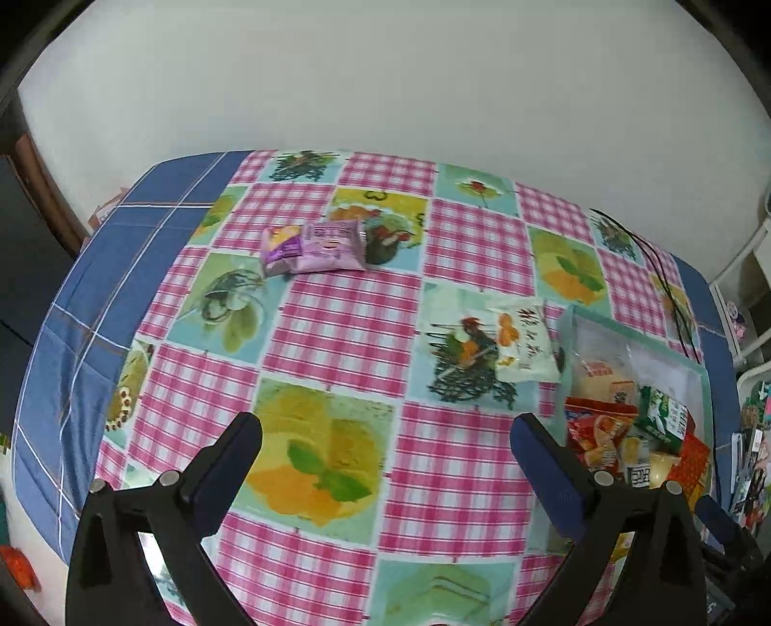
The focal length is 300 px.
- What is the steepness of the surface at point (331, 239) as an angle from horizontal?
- 11 degrees
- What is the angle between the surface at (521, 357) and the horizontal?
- 12 degrees
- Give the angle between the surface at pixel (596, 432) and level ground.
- 50 degrees
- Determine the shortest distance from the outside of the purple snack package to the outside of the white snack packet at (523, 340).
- 0.12 metres
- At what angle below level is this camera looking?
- 60 degrees
